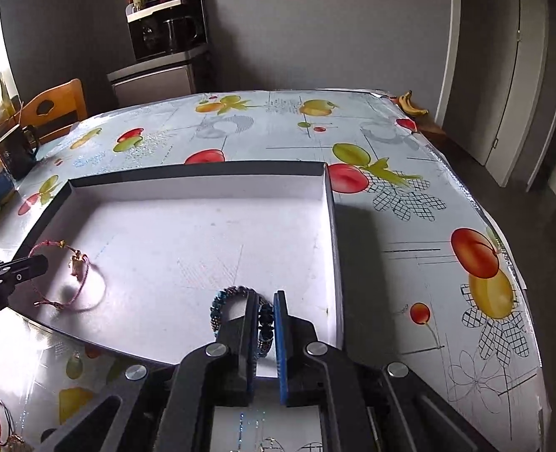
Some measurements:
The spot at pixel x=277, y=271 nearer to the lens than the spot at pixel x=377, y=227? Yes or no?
Yes
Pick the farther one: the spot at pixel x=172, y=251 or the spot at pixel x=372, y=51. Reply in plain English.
Of the pair the spot at pixel x=172, y=251 and the spot at pixel x=372, y=51, the one farther out is the spot at pixel x=372, y=51.
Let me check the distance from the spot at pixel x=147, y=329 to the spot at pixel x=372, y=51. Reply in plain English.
Straight-line distance, the spot at pixel x=147, y=329 to the spot at pixel x=372, y=51: 1433 mm.
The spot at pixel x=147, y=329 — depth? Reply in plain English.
The distance between the lens and the spot at pixel x=147, y=329 is 152 mm.
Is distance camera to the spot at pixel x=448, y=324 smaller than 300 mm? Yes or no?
Yes
